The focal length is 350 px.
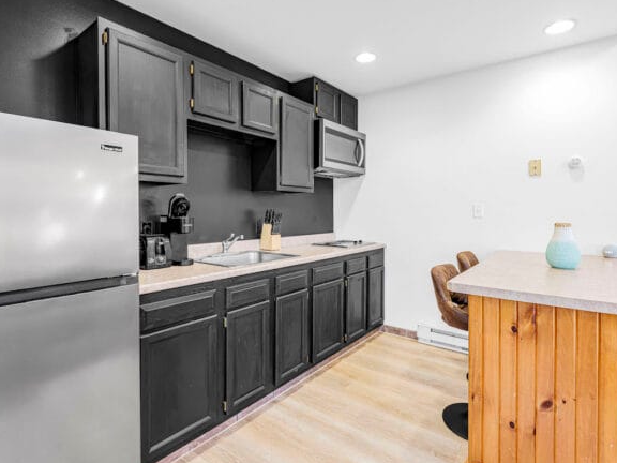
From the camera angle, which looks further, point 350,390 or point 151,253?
point 350,390

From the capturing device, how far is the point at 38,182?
4.12 ft

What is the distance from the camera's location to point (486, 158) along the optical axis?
9.96 feet

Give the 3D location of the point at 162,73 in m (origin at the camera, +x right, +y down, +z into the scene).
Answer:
(-0.84, -0.92, 2.01)

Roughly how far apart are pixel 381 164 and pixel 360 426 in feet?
8.05

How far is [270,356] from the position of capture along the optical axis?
93.2 inches

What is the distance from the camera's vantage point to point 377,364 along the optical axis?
2944 mm

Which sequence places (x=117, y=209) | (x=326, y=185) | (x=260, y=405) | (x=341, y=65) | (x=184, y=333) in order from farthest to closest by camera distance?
(x=326, y=185) > (x=341, y=65) > (x=260, y=405) > (x=184, y=333) > (x=117, y=209)

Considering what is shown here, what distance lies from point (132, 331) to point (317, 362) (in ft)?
5.28

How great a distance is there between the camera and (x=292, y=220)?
3492mm

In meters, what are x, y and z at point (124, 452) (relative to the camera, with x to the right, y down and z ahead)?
(-0.77, 0.92, 1.54)

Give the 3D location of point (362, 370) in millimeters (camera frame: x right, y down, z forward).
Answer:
(434, 1100, 2855)

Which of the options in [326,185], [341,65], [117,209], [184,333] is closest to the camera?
[117,209]

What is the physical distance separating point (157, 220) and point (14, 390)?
1247 millimetres

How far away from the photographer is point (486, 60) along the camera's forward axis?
2.85 m

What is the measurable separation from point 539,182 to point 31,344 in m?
3.31

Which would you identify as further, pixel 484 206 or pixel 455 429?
pixel 484 206

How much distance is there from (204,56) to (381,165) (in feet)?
6.54

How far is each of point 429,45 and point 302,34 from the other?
0.97 metres

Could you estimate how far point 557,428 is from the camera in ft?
4.63

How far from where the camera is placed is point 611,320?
4.23 feet

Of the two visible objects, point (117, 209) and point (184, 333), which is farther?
point (184, 333)

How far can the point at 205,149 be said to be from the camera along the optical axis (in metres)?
2.62
